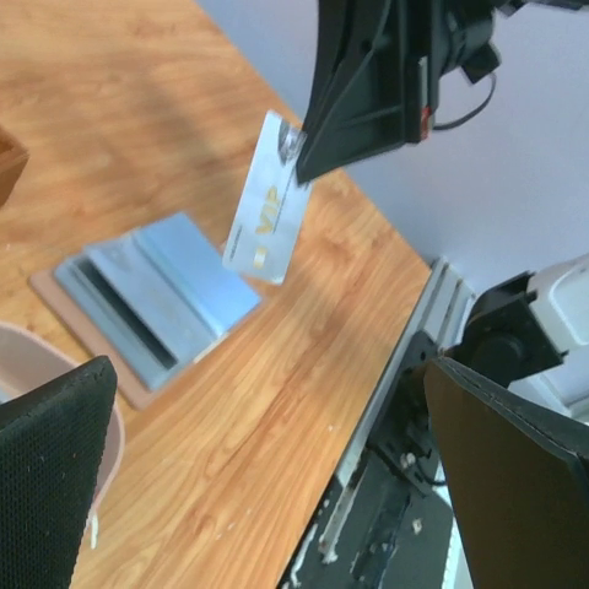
Operator: What's the range from the camera to the white credit card in metres? Roughly is fine.
Robot: 0.29
Operator: what length is the white credit card
(in metres) Roughly is fine.
Robot: 0.09
